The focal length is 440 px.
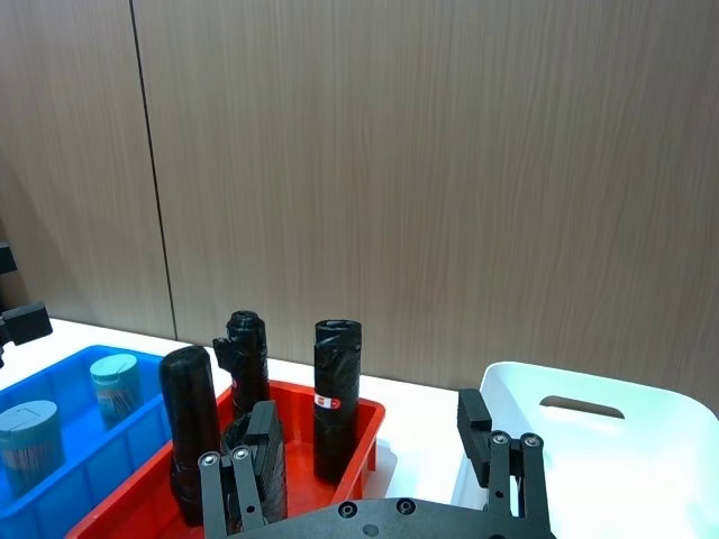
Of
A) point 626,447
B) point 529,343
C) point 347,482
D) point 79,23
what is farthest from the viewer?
point 79,23

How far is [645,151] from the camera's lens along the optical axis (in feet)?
1.52

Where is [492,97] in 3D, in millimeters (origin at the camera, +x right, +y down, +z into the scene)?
(152, -194, 494)

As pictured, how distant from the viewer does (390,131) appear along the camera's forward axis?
54.0cm

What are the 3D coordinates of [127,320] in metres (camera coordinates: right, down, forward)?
(-0.402, 0.088, 0.769)

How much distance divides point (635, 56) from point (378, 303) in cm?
40.3

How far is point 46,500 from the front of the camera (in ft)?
1.16

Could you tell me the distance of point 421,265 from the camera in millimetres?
578

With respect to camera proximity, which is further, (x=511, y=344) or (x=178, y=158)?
(x=178, y=158)

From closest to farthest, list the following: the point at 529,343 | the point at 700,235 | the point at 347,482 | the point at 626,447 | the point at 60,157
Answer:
the point at 347,482
the point at 626,447
the point at 700,235
the point at 529,343
the point at 60,157

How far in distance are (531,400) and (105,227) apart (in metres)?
0.68

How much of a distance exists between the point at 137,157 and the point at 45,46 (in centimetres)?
20.7

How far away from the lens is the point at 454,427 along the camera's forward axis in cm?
54.1

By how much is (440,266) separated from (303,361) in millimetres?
263

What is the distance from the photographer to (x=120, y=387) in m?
0.50

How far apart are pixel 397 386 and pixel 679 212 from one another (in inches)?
15.77

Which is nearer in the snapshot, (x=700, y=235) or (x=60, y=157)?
(x=700, y=235)

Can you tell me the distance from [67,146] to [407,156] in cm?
54.2

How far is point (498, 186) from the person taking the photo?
1.706 feet

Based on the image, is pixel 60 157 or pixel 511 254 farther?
pixel 60 157

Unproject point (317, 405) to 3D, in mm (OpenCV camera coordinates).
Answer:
(-39, 133, 432)

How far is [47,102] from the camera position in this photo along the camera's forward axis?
0.68 m

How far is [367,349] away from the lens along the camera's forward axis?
0.64 metres
